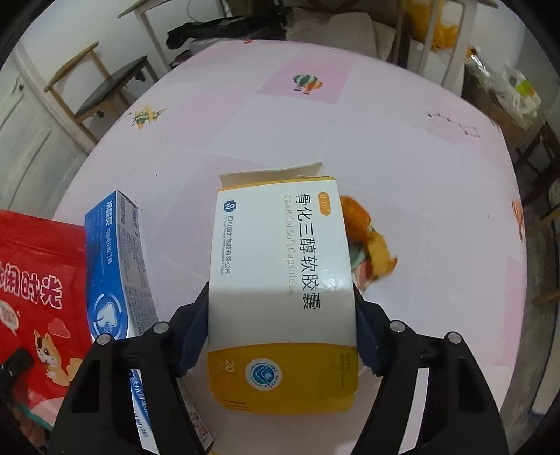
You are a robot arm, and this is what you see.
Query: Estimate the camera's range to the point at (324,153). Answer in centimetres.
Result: The depth is 16.2 centimeters.
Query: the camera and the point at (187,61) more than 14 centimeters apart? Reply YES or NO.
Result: YES
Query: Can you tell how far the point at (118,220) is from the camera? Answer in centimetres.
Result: The camera is 12.3 centimeters from the point at (118,220).
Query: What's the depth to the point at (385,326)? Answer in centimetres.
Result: Roughly 7.2 centimeters from the viewpoint.
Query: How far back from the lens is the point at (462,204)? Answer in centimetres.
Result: 13.0 centimeters, roughly.
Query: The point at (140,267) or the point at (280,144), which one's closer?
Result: That would be the point at (140,267).
